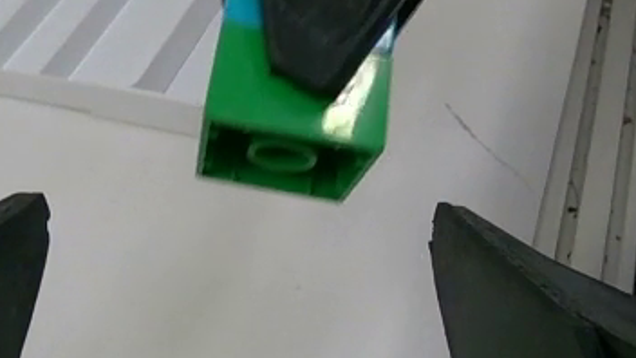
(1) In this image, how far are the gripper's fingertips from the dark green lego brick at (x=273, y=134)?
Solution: I'd put it at 0.028 metres.
